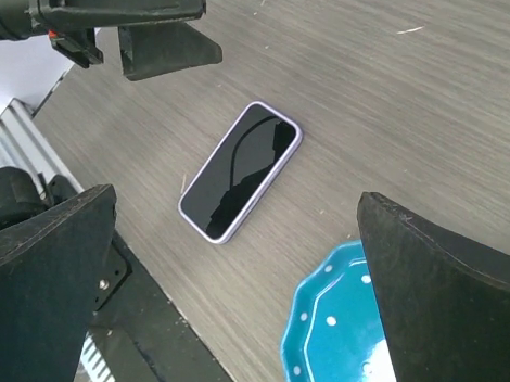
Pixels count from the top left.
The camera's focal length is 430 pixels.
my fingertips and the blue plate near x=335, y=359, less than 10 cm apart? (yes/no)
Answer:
no
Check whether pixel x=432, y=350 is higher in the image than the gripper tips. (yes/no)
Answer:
no
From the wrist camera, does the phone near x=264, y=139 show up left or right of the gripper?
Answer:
right
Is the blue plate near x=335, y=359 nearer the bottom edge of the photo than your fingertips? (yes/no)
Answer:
yes
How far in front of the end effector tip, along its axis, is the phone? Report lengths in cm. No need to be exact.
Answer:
21
